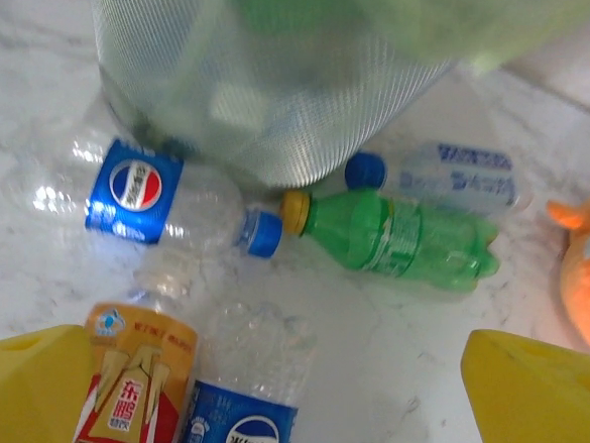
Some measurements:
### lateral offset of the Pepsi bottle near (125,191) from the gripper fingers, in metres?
0.08 m to the left

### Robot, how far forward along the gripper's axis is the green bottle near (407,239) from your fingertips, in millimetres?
about 158 mm

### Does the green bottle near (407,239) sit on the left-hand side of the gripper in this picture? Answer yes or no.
no

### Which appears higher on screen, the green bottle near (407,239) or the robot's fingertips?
the green bottle near (407,239)

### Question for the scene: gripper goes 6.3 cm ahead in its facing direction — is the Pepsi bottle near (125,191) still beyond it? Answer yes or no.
yes

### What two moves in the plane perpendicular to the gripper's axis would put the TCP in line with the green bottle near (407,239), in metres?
0.09 m to the right / 0.07 m down

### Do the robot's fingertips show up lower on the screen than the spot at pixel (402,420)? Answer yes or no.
no

